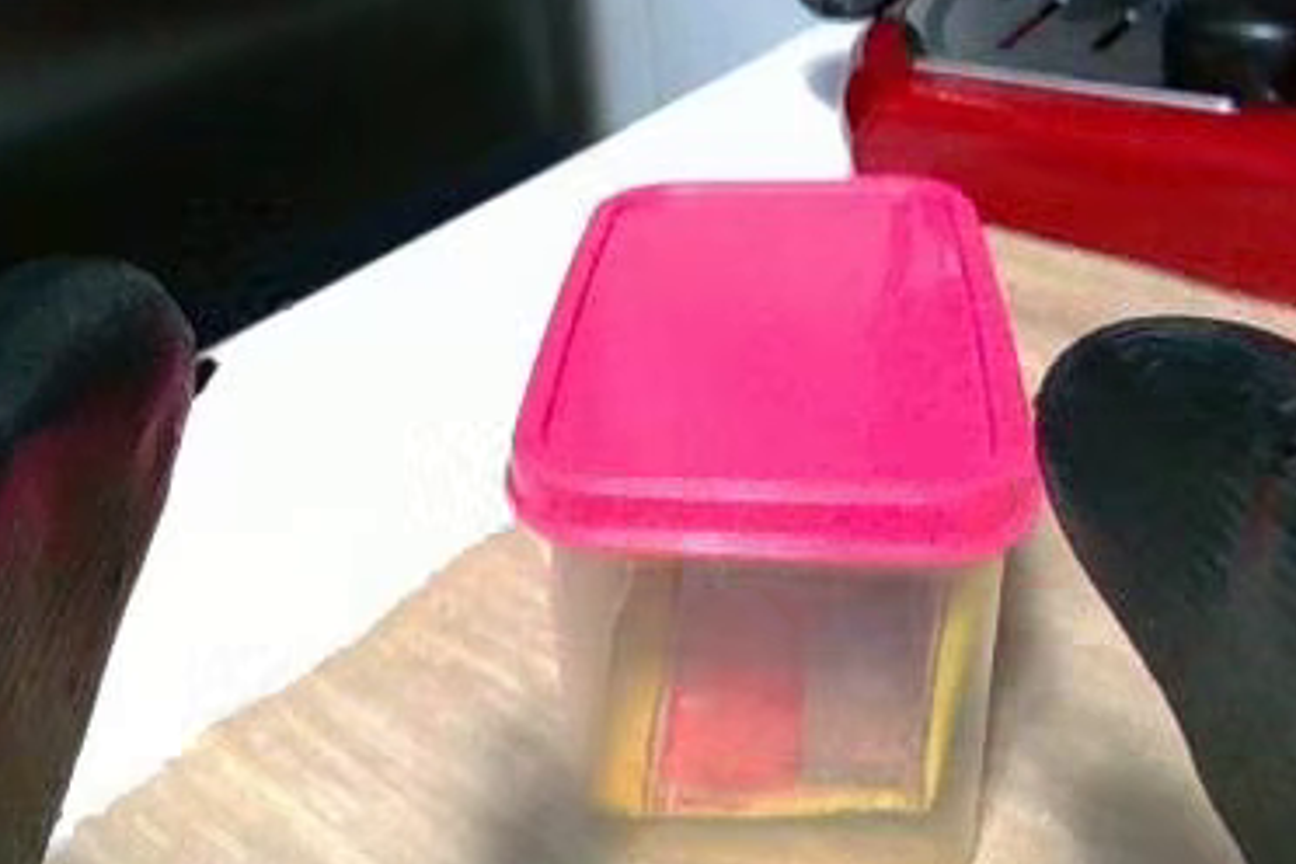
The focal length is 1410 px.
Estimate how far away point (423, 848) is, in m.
0.197
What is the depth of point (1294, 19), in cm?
30.4
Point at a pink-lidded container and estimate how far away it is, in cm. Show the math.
Position in the image: (775, 482)
Endpoints: (511, 491), (1013, 544)
Span in pixels = sqrt((1013 - 511)^2 + (544 - 491)^2) = 505 px
Real span ≈ 5.8 cm
Distance = focal length * real span / span in pixels = 1410 * 5.8 / 505 = 16.2 cm
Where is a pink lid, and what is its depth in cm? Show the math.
Position in the image: (775, 378)
Endpoints: (534, 371), (1015, 371)
Span in pixels = 1015 - 534 = 481 px
Real span ≈ 6.2 cm
Distance = focal length * real span / span in pixels = 1410 * 6.2 / 481 = 18.2 cm
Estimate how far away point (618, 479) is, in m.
0.165
